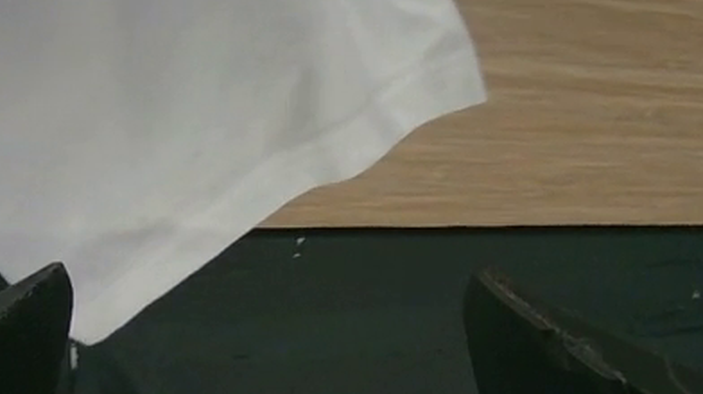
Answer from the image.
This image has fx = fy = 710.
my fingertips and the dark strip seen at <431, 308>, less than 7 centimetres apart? no
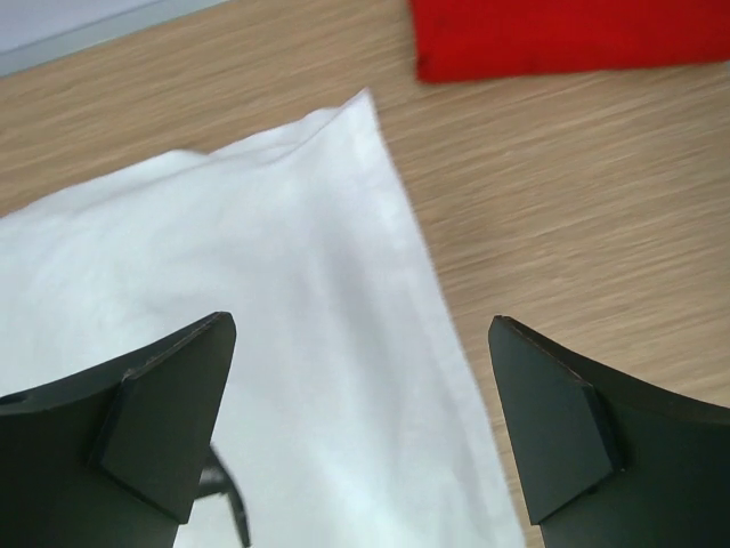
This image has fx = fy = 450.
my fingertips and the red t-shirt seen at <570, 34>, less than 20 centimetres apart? no
